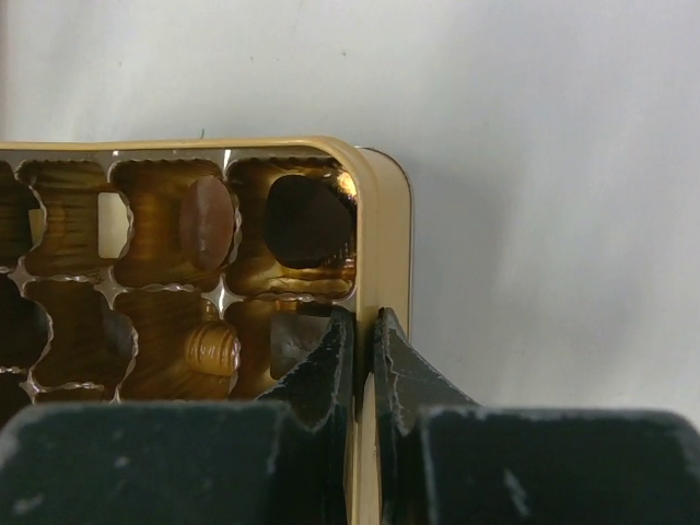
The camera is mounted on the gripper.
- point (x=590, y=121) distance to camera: 19.2 cm.
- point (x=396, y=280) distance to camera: 17.8 cm.
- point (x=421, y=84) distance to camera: 21.0 cm.
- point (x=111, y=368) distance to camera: 20.9 cm.
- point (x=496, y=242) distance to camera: 20.5 cm.
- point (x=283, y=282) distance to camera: 18.7 cm.
